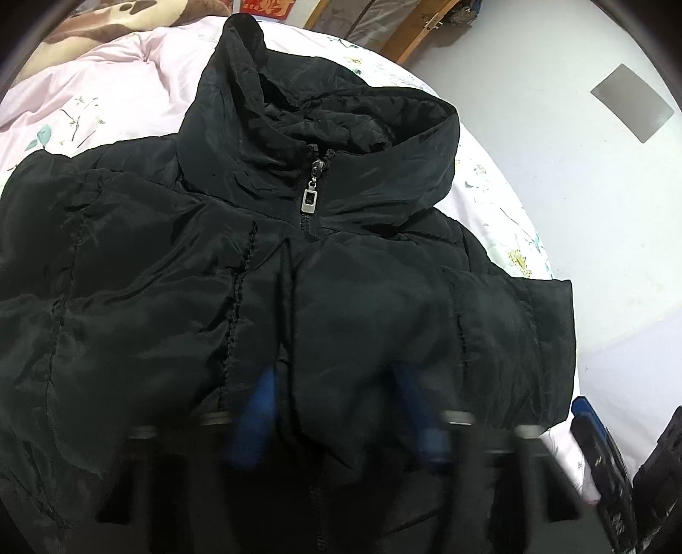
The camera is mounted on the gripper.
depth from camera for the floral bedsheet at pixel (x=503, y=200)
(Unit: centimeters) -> The camera is 40 centimeters from the floral bedsheet at pixel (x=503, y=200).
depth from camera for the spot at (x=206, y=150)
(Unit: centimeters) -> The camera is 15 centimeters from the spot at (x=206, y=150).
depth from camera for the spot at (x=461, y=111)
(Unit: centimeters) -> The camera is 124 centimeters from the spot at (x=461, y=111).
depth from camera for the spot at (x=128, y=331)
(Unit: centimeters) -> The camera is 9 centimeters from the spot at (x=128, y=331).
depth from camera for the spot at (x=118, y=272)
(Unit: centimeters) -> The camera is 9 centimeters from the spot at (x=118, y=272).
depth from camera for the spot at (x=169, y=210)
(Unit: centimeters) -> The camera is 11 centimeters from the spot at (x=169, y=210).
